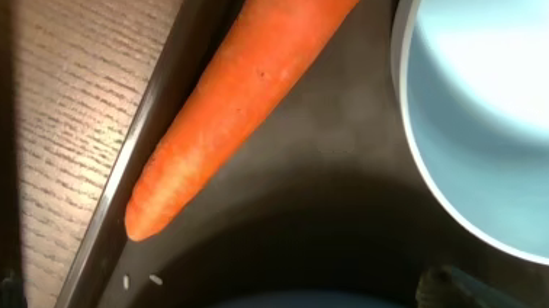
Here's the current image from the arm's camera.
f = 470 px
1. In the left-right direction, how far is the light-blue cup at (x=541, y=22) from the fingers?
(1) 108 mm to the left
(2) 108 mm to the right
(2)
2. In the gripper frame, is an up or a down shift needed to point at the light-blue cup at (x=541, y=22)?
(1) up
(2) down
(1)
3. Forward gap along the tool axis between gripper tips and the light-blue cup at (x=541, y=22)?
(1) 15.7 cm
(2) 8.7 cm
(2)
